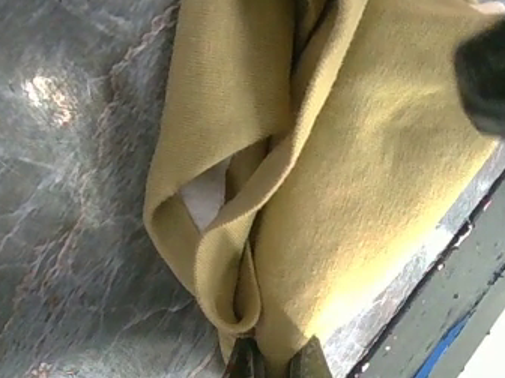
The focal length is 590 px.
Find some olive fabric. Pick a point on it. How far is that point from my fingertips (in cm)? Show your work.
Where the fingertips would meet: at (279, 346), depth ~ 14.9 cm
Olive fabric: at (323, 18), depth ~ 10.7 cm
Ahead = object depth - fingertip depth = 10.7 - 14.9 = -4.2 cm
Right of the fingertips ~ 0.9 cm
Down from the fingertips ~ -6.5 cm
Total distance = sqrt(ahead**2 + right**2 + down**2) = sqrt((-4.2)**2 + 0.9**2 + (-6.5)**2) = 7.8 cm
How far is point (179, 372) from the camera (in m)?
0.15
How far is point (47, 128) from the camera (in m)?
0.09
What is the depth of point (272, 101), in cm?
10.7
